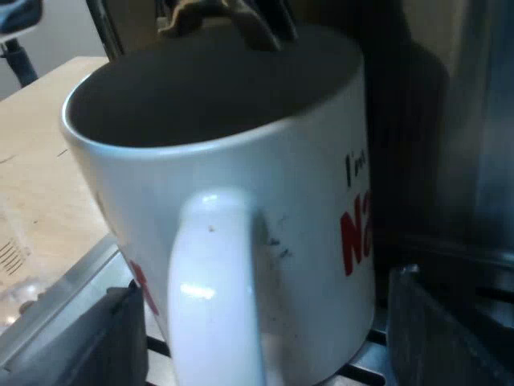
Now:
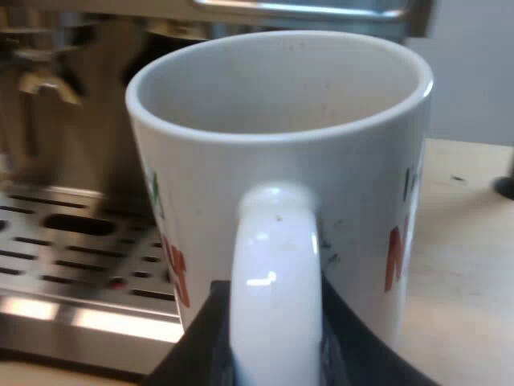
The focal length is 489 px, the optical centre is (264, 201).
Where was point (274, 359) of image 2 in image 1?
moved
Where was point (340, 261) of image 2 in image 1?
moved
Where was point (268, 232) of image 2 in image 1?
moved
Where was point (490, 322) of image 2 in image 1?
out of view
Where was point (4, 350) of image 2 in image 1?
out of view
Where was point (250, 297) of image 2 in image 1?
moved
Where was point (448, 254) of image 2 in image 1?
out of view
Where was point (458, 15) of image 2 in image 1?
out of view
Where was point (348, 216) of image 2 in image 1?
moved
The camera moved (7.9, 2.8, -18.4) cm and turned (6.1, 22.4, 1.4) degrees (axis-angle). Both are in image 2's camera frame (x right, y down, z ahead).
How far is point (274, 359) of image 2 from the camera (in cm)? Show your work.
Match in image 1: it moved, so can't triangulate
Estimated depth: about 8.2 cm
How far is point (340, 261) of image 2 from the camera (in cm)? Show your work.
Match in image 1: it moved, so can't triangulate
Estimated depth: about 13.5 cm
